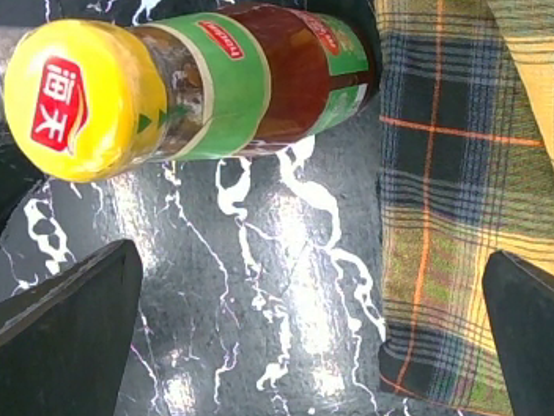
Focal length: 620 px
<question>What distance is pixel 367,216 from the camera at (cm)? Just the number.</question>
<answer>30.7</answer>
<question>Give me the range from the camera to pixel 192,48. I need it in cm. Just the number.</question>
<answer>14.7</answer>
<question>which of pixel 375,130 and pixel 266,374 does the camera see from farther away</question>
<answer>pixel 266,374</answer>
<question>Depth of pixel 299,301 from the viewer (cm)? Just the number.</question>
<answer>33.1</answer>
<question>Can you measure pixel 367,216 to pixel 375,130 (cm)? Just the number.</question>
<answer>4.4</answer>
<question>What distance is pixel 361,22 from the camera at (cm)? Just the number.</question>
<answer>28.5</answer>
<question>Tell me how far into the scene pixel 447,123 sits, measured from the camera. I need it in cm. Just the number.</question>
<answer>25.8</answer>
